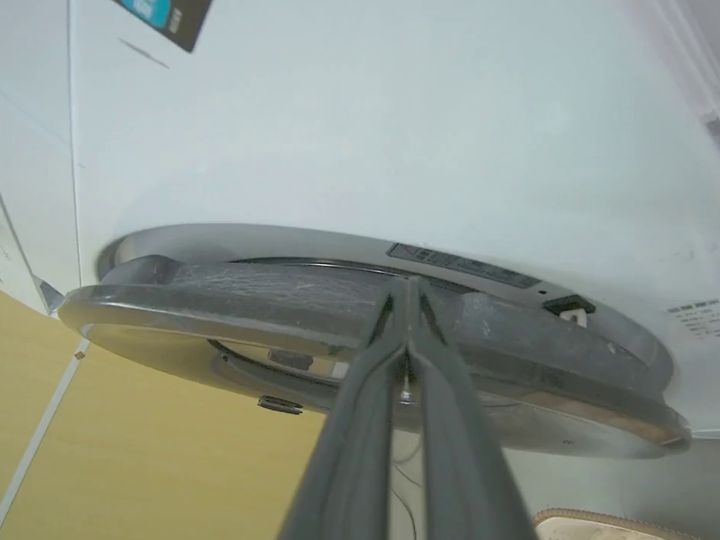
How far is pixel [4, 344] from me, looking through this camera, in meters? Approximately 0.750 meters.
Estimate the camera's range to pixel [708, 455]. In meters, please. The depth is 0.445 meters.
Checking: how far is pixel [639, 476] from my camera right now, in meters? 0.506 meters.
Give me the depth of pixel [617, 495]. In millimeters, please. 520 millimeters or so.
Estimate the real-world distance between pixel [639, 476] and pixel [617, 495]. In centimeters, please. Approximately 4.5 centimeters.
